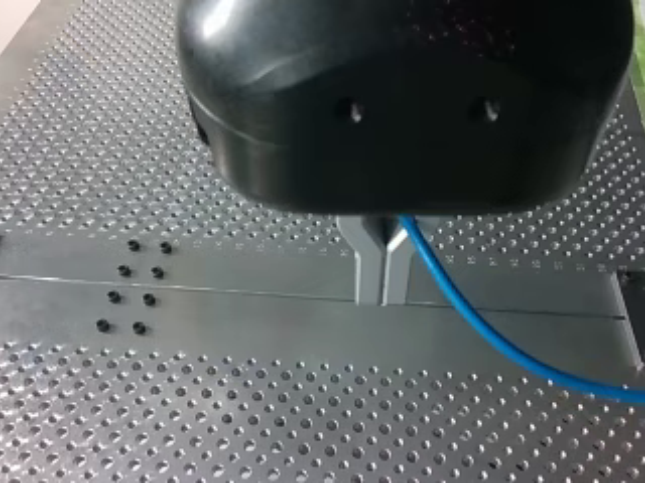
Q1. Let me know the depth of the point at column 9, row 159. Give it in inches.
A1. About 26.0 in from the camera.

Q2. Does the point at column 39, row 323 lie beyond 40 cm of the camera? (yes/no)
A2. Yes

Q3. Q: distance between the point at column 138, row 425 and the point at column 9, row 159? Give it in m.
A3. Somewhere around 0.356 m.

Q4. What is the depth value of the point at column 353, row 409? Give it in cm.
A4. 46.9 cm.

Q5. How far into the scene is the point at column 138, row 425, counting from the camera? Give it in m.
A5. The camera is 0.461 m from the point at column 138, row 425.

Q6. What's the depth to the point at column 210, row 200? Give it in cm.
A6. The camera is 62.2 cm from the point at column 210, row 200.

